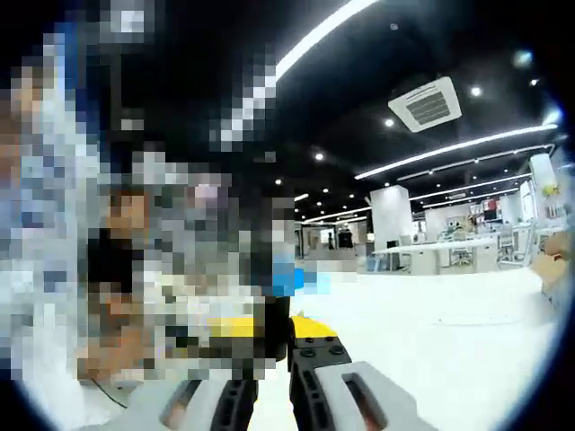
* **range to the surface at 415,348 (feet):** 0.8
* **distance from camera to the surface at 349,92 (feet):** 6.4
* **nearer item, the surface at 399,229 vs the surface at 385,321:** surface at 385,321
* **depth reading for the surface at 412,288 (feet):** 2.2
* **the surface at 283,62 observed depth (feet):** 4.2
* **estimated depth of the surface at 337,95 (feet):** 6.7
